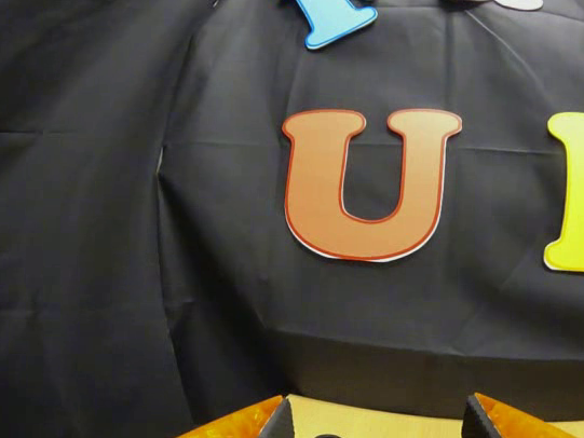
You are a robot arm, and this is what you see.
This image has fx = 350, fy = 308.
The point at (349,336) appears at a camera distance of 54.8 cm.
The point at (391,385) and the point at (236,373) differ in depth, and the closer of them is the point at (391,385).
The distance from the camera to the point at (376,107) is 55.7 cm.
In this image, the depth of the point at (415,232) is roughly 51.2 cm.
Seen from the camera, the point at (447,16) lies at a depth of 51.1 cm.
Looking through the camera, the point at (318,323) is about 57.2 cm away.
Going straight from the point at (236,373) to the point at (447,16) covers 90.0 cm.
